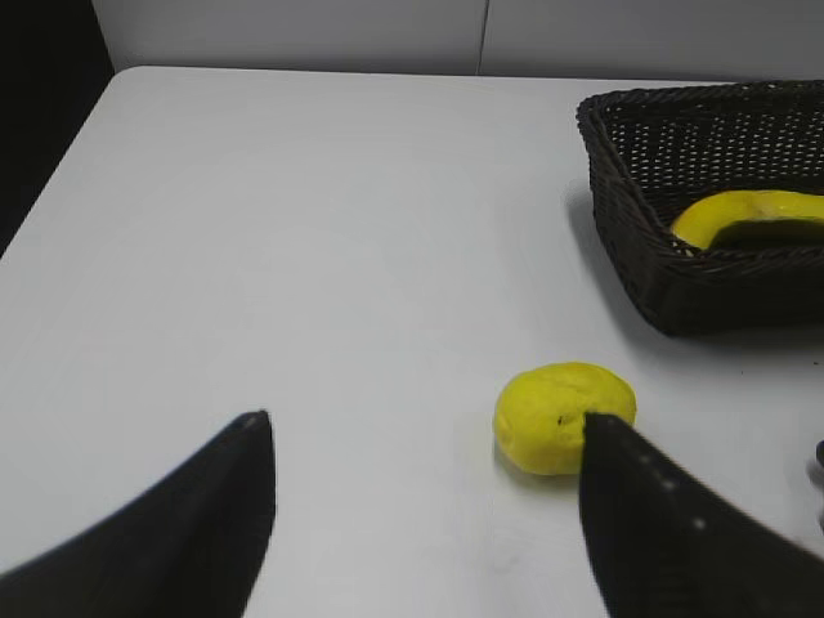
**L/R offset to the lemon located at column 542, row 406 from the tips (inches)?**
right by 2.7 in

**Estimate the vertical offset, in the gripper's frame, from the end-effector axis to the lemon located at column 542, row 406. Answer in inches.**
down by 4.4 in

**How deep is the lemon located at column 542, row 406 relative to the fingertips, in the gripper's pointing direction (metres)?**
roughly 0.207 m

